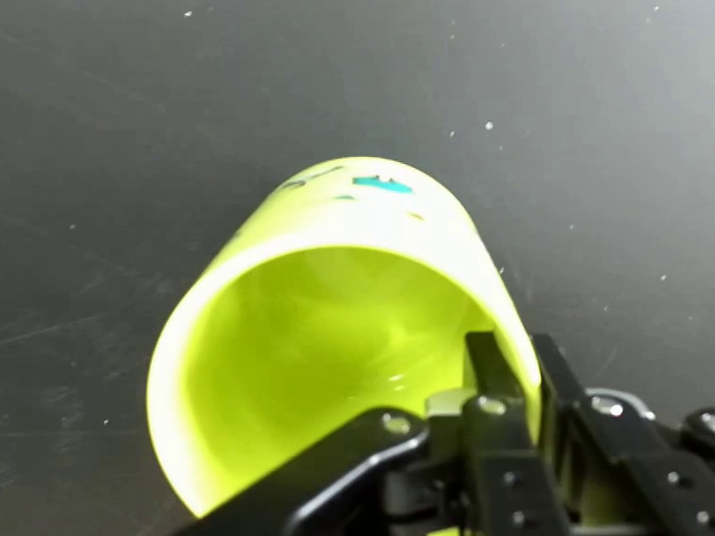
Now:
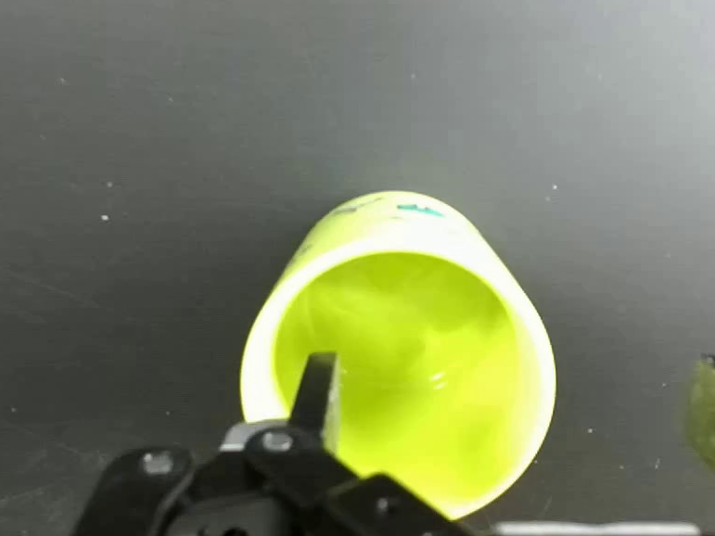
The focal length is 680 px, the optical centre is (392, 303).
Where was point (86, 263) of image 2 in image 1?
[162, 66]
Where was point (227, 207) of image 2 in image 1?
[316, 11]
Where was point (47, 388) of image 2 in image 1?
[110, 205]
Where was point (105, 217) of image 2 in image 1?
[186, 15]
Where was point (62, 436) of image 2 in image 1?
[122, 259]
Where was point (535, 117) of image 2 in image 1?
out of view
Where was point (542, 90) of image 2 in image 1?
out of view
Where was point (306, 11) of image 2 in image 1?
out of view
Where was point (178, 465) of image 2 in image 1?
on the gripper
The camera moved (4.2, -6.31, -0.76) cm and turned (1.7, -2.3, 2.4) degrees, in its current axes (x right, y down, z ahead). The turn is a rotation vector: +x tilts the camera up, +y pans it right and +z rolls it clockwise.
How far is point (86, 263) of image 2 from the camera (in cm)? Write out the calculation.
In image 1: (162, 66)
Lens distortion: small
With the camera's turn undone = (162, 66) rotated by (-1.7, 2.3, -2.4) degrees = (185, 100)
Disparity in y = 100 - 263 = -163 px
Pixels from centre = 100 - 303 = -203 px
Depth = (focal length * move down - pixels from centre * move ahead) / disparity = (680 * (-6.31) - (-203) * (-0.76)) / (-163) = (-4290.8 - 154.28) / (-163) = -4445.08 / (-163) = 27.3 cm
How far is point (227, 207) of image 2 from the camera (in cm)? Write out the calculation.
In image 1: (316, 11)
Lens distortion: small
With the camera's turn undone = (316, 11) rotated by (-1.7, 2.3, -2.4) degrees = (333, 39)
Disparity in y = 39 - 207 = -168 px
Pixels from centre = 39 - 303 = -264 px
Depth = (focal length * move down - pixels from centre * move ahead) / disparity = (680 * (-6.31) - (-264) * (-0.76)) / (-168) = (-4290.8 - 200.64) / (-168) = -4491.44 / (-168) = 26.7 cm
